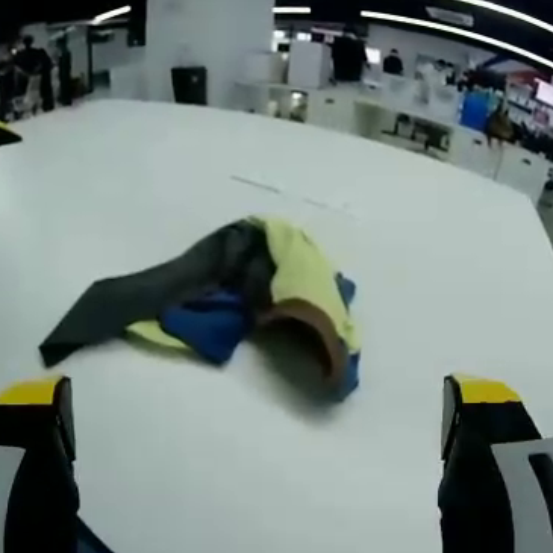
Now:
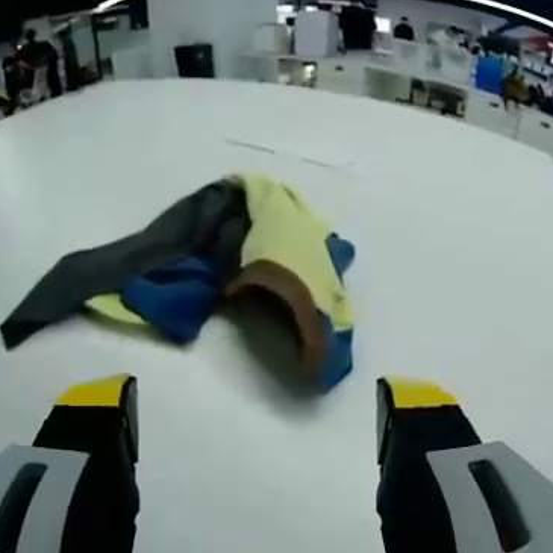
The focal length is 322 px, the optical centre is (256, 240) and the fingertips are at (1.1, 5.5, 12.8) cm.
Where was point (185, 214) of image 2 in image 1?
[213, 251]
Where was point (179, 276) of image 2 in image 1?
[213, 306]
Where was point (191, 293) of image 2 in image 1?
[225, 321]
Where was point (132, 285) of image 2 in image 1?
[170, 313]
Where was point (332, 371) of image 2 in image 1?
[346, 386]
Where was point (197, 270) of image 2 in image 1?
[229, 302]
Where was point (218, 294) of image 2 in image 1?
[248, 322]
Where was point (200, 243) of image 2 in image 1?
[227, 277]
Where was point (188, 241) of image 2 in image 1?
[215, 275]
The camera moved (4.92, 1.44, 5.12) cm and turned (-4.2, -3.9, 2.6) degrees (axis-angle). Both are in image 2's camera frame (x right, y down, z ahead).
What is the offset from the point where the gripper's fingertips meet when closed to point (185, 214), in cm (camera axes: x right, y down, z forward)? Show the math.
In image 1: (213, 251)
Lens distortion: small
Without the rotation = (213, 251) rotated by (4.2, 3.9, -2.6) degrees = (235, 229)
Disparity in x = 235 - 185 = 50 px
Pixels from centre = 235 - 256 = -21 px
Depth = (focal length * move right - pixels from centre * move ahead) / disparity = (322 * 4.92 - (-21) * 5.12) / 50 = (1584.24 - (-107.52)) / 50 = 1691.76 / 50 = 33.8 cm
Right of the camera: about -7.6 cm
Down from the camera: about -2.8 cm
From the fingertips = (right, down, depth) - fingertips = (-7.6, -2.8, 33.8) - (1.1, 5.5, 12.8) = (-8.7, -8.3, 21.0) cm
Between the fingers? no
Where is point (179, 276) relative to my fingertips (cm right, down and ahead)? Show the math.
In image 1: (213, 306)
Lens distortion: small
Without the rotation = (213, 306) rotated by (4.2, 3.9, -2.6) degrees = (238, 283)
Disparity in x = 238 - 179 = 59 px
Pixels from centre = 238 - 256 = -18 px
Depth = (focal length * move right - pixels from centre * move ahead) / disparity = (322 * 4.92 - (-18) * 5.12) / 59 = (1584.24 - (-92.16)) / 59 = 1676.4 / 59 = 28.4 cm
Right of the camera: about -6.9 cm
Down from the camera: about 3.3 cm
From the fingertips = (right, down, depth) - fingertips = (-6.9, 3.3, 28.4) - (1.1, 5.5, 12.8) = (-8.0, -2.2, 15.6) cm
Between the fingers? no
